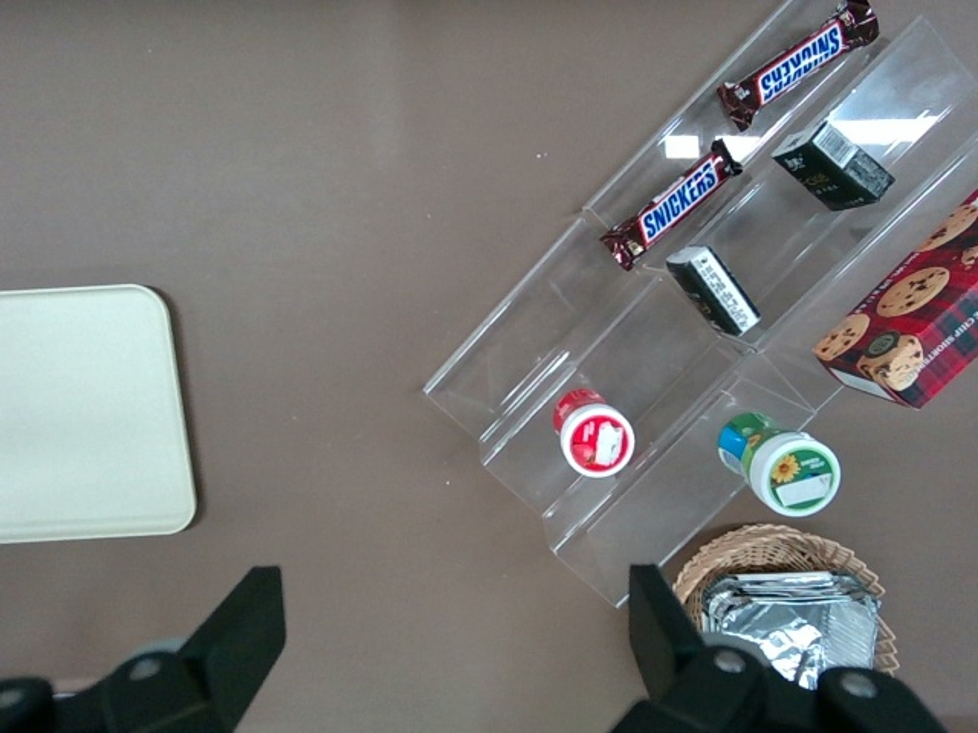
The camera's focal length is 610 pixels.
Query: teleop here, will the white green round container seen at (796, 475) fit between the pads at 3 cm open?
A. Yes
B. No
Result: B. No
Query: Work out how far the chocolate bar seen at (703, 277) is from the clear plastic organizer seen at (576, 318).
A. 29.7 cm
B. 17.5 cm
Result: B. 17.5 cm
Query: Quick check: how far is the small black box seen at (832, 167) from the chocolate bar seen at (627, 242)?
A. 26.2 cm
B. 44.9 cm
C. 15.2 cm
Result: C. 15.2 cm
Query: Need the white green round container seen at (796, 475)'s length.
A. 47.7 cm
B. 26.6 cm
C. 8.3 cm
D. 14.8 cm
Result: C. 8.3 cm
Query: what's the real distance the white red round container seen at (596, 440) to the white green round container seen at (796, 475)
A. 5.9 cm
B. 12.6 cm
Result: B. 12.6 cm
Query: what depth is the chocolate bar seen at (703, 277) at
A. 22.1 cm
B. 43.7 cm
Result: B. 43.7 cm
